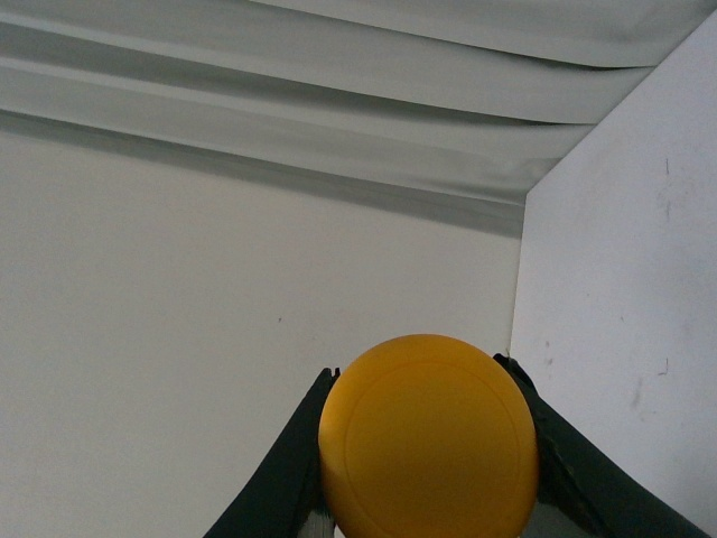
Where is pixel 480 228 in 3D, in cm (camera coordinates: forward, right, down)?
(88.0, 23.8, -9.2)

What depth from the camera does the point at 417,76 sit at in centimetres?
54.9

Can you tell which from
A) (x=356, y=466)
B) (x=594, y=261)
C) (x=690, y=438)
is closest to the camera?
(x=356, y=466)

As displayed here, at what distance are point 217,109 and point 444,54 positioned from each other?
14.75 inches

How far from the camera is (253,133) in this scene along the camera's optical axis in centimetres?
76.9

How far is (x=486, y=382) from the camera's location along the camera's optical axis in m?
0.076

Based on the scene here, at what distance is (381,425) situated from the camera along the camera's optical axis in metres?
0.073

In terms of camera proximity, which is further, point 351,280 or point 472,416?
point 351,280

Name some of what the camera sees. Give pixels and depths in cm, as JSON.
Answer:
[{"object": "cap", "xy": [428, 441], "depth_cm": 7.2}]

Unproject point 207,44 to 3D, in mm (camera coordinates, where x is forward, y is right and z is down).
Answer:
(544, -186, -283)

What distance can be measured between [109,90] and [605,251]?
0.762 metres

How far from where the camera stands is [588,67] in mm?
528

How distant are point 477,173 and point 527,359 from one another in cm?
34.0

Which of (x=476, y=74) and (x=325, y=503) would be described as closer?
(x=325, y=503)

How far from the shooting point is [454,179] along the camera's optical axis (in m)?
0.840

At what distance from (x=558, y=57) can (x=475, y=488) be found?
565 mm

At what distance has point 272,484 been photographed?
0.219 feet

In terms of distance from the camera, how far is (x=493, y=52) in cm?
50.4
